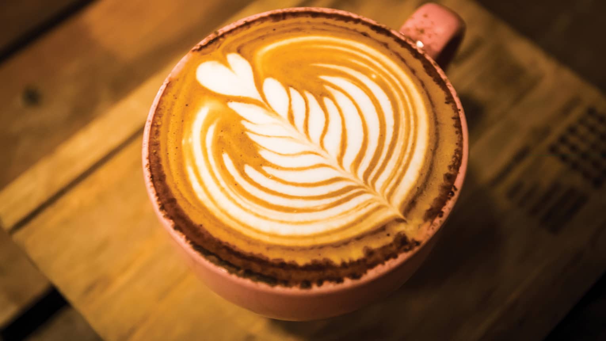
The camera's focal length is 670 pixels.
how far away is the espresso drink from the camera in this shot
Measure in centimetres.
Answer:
21.0 cm
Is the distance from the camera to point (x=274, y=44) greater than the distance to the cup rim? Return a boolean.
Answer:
true
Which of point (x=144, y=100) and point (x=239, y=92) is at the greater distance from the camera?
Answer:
point (x=144, y=100)
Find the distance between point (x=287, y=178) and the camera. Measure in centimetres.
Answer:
20.3 cm
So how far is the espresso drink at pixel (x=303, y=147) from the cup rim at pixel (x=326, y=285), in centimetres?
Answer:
4.6 cm
